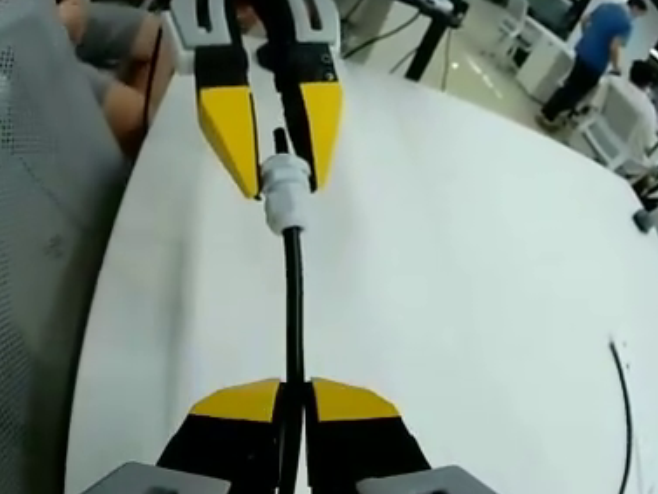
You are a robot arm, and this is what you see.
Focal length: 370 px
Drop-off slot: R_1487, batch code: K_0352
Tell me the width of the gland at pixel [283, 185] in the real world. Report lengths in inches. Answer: About 0.8 inches.
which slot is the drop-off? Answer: R_1487
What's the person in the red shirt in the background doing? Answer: Shirt is blue; they're standing, facing away
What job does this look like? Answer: Fitting a white connector onto a black cable
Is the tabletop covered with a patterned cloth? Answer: No, it's a plain white surface.
